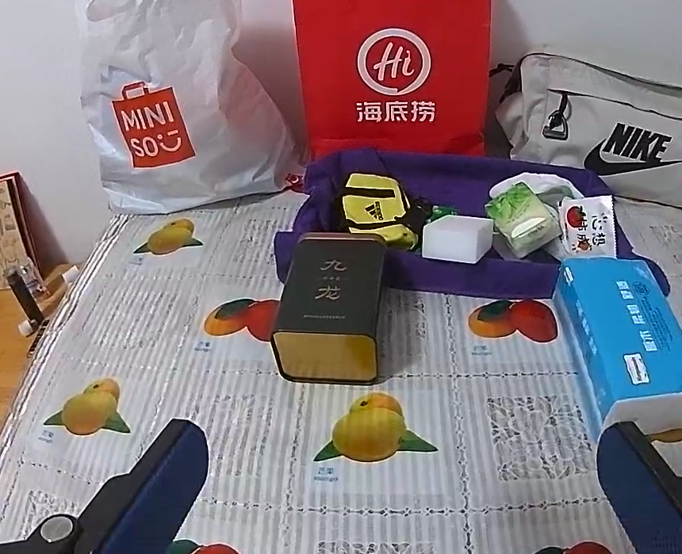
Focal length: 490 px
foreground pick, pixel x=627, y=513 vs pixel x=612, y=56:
pixel x=627, y=513
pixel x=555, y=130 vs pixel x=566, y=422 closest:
pixel x=566, y=422
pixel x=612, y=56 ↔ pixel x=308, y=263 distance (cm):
48.5
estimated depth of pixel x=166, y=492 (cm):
9.1
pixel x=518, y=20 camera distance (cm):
59.4
